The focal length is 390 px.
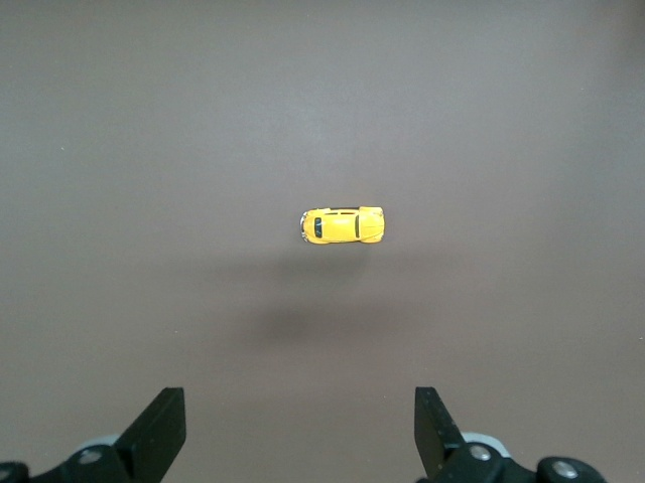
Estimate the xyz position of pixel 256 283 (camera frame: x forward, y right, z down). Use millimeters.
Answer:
(537, -95, 51)

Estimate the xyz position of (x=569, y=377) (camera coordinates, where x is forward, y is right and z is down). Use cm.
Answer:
(57.2, 36.1, 19.5)

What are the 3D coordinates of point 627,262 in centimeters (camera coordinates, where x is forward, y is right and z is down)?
(54.7, 42.6, 2.3)

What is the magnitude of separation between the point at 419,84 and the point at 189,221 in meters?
0.35

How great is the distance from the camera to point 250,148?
50.8 cm

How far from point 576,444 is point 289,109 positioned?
650mm

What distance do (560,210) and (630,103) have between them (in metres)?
0.16

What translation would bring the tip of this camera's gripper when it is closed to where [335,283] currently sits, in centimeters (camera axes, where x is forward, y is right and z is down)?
(37.6, 2.3, -1.1)

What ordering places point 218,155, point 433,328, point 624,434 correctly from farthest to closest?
1. point 624,434
2. point 433,328
3. point 218,155

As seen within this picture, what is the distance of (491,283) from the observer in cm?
54.6

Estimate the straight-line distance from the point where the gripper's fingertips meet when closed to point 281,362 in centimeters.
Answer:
41.0

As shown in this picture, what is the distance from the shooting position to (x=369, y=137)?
510mm

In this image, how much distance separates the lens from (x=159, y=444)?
12.8 cm

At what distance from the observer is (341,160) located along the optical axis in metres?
0.51

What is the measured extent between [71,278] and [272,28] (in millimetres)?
425

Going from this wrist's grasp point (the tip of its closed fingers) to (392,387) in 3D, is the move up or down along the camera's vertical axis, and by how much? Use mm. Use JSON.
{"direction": "down", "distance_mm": 145}

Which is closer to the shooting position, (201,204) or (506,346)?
(201,204)

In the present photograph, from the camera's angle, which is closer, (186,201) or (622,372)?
(186,201)

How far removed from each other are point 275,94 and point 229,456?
52.1 cm

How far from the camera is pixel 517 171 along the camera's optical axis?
1.712 feet

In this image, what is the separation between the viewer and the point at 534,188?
0.53 metres

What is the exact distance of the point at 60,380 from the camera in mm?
552

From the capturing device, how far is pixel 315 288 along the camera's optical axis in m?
0.54

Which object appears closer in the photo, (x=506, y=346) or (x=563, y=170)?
(x=563, y=170)

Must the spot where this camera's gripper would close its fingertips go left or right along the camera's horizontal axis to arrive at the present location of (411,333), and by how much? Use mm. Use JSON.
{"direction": "right", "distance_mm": 133}

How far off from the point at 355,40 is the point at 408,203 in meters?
0.22

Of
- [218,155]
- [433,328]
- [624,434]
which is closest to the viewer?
[218,155]
